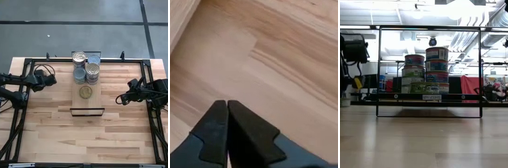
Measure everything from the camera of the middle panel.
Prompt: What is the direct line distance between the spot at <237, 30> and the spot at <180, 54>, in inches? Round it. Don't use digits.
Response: Three inches.

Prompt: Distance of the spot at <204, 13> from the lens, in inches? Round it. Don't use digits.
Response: Twelve inches.

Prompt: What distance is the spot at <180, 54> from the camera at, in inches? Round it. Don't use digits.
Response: Twelve inches.

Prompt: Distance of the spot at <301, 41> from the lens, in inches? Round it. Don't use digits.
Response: Twelve inches.

